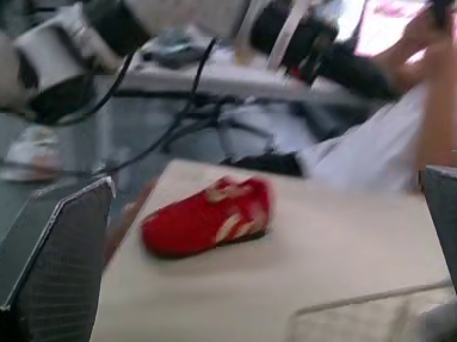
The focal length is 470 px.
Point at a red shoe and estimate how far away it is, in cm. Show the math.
Position in the image: (228, 212)
Endpoints: (142, 233), (270, 200)
Size in the image = √((270 - 142)² + (233 - 200)²) = 132 px
Real size ≈ 15.7 cm
Depth = focal length × real size / size in the image = 470 × 15.7 / 132 = 55.9 cm
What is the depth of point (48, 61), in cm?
39.9
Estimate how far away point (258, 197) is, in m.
0.55
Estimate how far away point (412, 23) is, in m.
0.92
